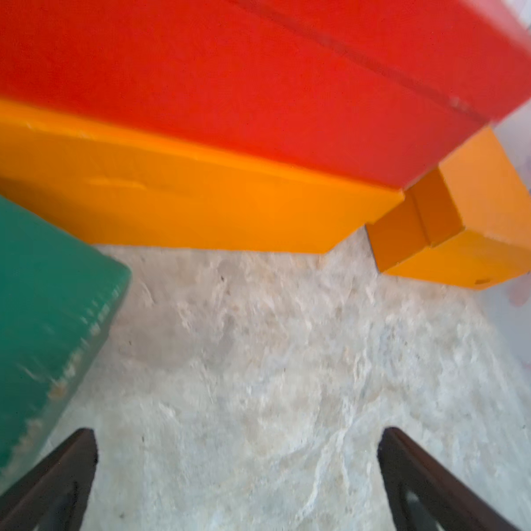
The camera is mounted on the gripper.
Am I, at my fingertips, closer than 200 millimeters to the orange shoebox located at (465, 235)? Reply YES or NO. Answer: NO
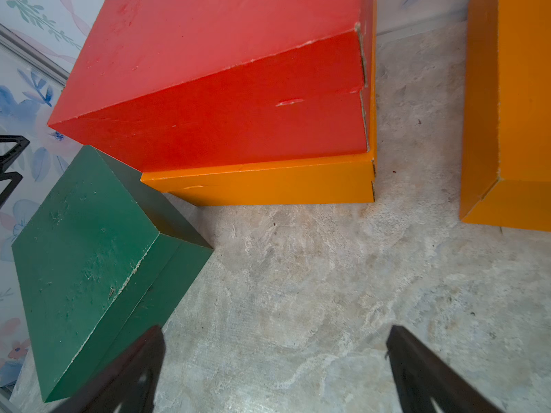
Am I, at my fingertips, closer than 400 millimeters to the orange shoebox located at (546, 144)? Reply YES or NO. Answer: YES
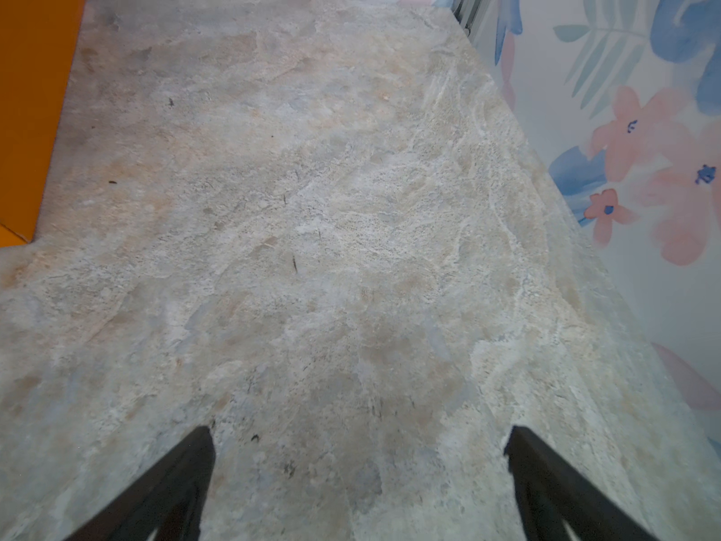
Am I, at my fingertips, closer than 100 millimeters to the orange box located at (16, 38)? Reply YES or NO. Answer: NO
